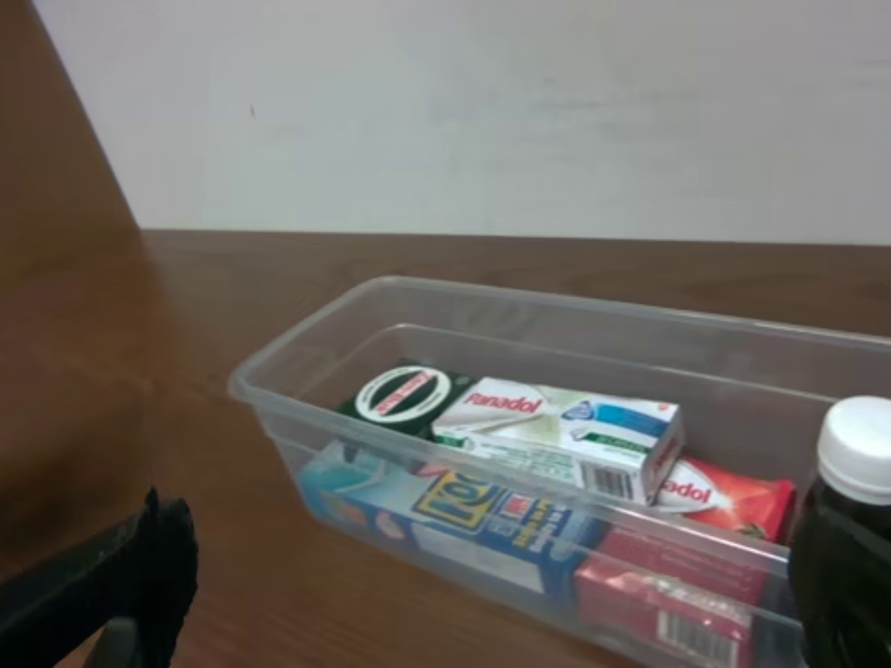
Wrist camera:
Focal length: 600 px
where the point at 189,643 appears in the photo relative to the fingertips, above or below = below
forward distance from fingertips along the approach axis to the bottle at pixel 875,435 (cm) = 8.7
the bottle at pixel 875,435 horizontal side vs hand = right
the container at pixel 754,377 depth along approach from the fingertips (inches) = 7.1
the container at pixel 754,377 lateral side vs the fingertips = right
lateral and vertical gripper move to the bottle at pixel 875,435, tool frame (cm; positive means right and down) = [12.1, 3.7]
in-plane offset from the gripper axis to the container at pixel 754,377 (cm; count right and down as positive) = [12.4, 6.8]
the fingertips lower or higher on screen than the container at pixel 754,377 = lower
